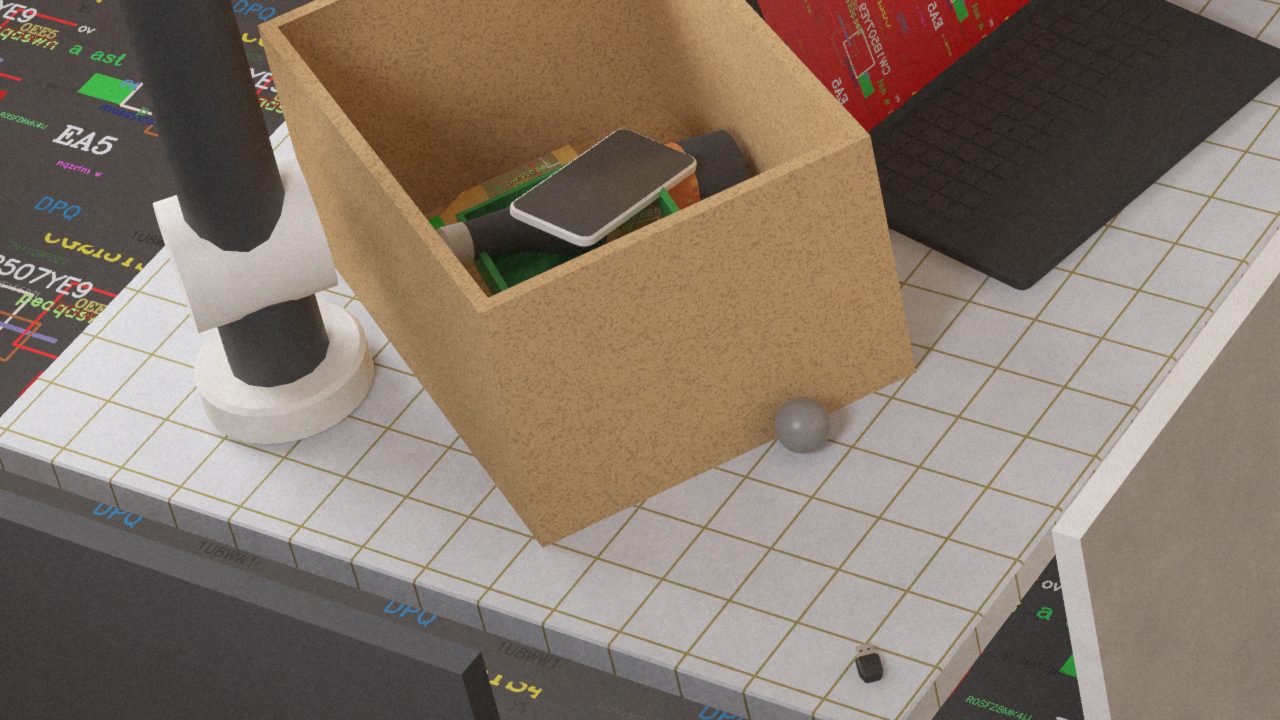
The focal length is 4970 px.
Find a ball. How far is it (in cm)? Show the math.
Location: (802, 425)
Edges: (783, 405), (822, 445)
Size in the image = √((822 - 783)² + (445 - 405)²) = 56 px
True size ≈ 3.9 cm
Depth = focal length · true size / size in the image = 4970 · 3.9 / 56 = 346.1 cm
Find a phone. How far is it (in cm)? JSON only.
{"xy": [603, 187], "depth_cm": 357.1}
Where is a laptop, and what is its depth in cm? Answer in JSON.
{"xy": [1022, 110], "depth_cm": 372.5}
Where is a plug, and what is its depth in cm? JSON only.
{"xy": [868, 663], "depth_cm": 332.3}
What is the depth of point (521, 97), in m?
3.757
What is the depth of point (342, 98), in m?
3.684
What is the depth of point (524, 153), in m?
3.788
